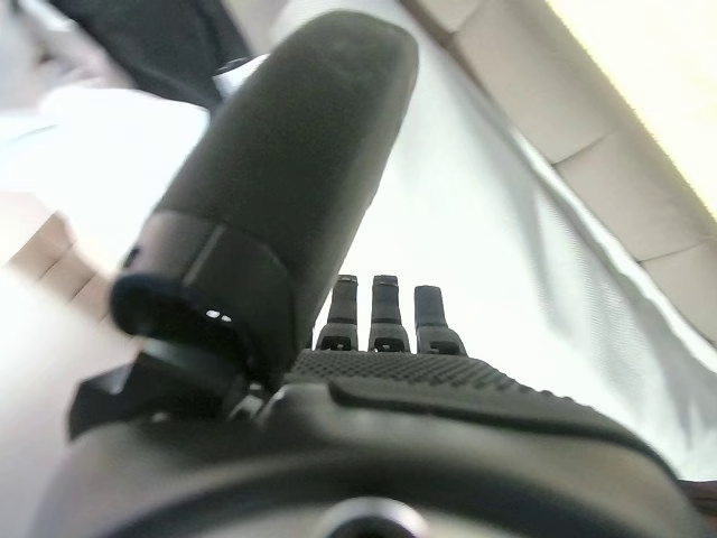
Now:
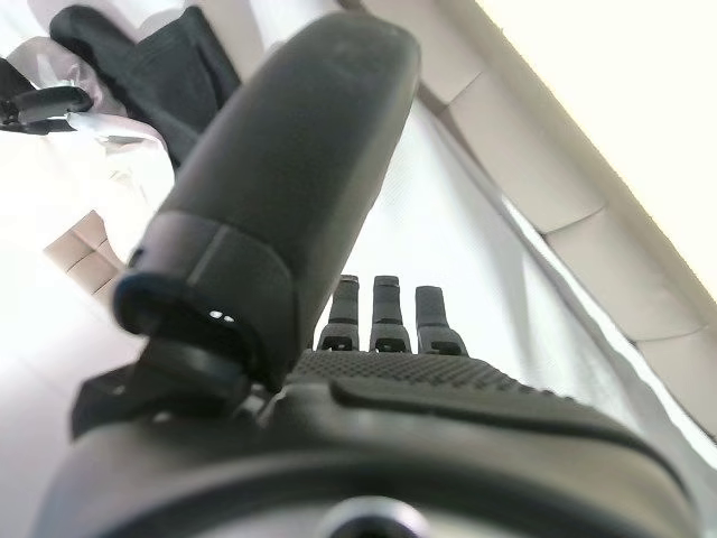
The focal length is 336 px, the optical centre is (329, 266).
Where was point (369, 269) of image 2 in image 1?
[383, 222]
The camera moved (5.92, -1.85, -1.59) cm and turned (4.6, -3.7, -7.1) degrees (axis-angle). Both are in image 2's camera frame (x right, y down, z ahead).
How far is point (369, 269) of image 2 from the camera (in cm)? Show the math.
Match in image 1: (383, 222)
Lens distortion: small
Without the rotation = (383, 222) rotated by (-4.6, 3.7, 7.1) degrees = (408, 257)
Shift in x = 408 - 369 = 39 px
Pixels from centre = 408 - 329 = 79 px
Depth = (focal length × move right - pixels from centre × move ahead) / shift = (336 × 5.92 - 79 × (-1.59)) / 39 = (1989.12 - (-125.61)) / 39 = 2114.73 / 39 = 54.2 cm
